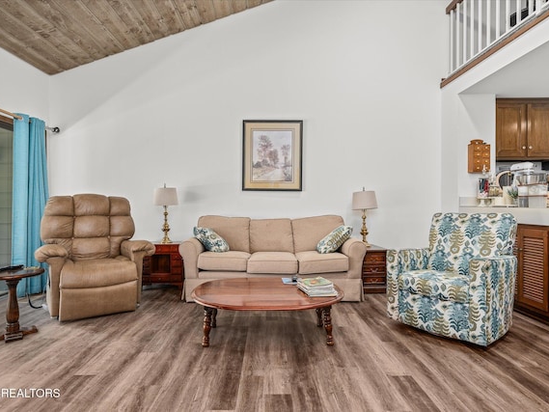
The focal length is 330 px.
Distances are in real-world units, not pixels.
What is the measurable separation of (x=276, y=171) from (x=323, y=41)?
6.20 ft

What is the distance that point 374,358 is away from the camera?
7.22 feet

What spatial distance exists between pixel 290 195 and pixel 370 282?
4.94 ft

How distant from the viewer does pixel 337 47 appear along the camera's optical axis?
4.46 m

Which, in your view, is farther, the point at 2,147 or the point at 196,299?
the point at 2,147

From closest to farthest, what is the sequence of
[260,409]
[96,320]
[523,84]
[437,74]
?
[260,409] < [96,320] < [523,84] < [437,74]

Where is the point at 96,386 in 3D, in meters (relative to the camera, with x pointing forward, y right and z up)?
(1.88, -1.01, -1.02)

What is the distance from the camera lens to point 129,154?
14.8 feet

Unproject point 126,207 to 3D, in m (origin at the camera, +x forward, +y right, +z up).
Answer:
(3.70, -1.64, -0.02)

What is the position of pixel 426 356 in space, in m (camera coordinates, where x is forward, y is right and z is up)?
(2.22, 1.04, -1.03)

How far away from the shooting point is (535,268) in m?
2.89

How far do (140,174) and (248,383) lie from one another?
3.42 metres

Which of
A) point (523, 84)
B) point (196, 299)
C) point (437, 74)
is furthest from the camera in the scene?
point (437, 74)

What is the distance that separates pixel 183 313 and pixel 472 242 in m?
2.71

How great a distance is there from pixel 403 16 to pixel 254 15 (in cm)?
203

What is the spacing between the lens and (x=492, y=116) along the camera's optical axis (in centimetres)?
399

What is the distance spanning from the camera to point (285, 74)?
4.46 metres

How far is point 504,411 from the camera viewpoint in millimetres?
1623

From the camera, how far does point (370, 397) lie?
1.76 meters

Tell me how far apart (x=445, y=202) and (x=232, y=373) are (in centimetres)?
361

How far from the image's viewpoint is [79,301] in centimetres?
292

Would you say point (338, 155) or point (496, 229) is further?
point (338, 155)

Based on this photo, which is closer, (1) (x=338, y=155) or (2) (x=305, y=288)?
(2) (x=305, y=288)
